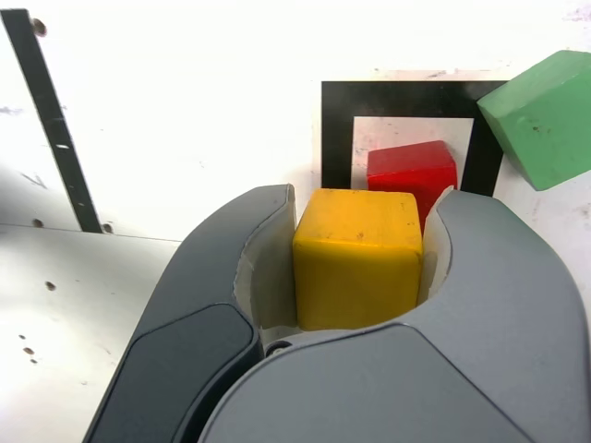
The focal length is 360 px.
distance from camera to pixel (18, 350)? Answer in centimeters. 38.5 centimeters
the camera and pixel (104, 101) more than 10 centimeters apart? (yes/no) yes
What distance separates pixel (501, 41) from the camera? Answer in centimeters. 16.7 centimeters
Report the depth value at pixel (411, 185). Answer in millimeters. 168 millimeters
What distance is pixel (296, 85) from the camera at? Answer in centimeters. 19.6 centimeters
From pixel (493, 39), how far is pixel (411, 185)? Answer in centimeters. 7.9 centimeters
